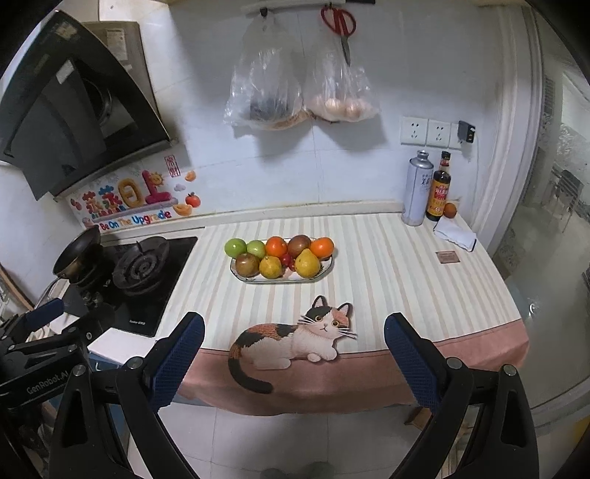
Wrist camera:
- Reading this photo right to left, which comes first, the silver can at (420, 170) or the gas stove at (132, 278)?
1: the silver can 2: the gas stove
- 1
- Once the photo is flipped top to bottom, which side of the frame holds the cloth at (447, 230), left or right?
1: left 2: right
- 2
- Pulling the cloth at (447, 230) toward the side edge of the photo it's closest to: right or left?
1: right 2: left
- 1
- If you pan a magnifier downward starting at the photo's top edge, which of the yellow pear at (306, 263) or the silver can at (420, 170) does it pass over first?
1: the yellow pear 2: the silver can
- 2
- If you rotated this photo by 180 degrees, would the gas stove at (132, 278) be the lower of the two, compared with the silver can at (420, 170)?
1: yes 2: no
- 2
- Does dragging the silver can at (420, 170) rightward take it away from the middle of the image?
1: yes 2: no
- 1
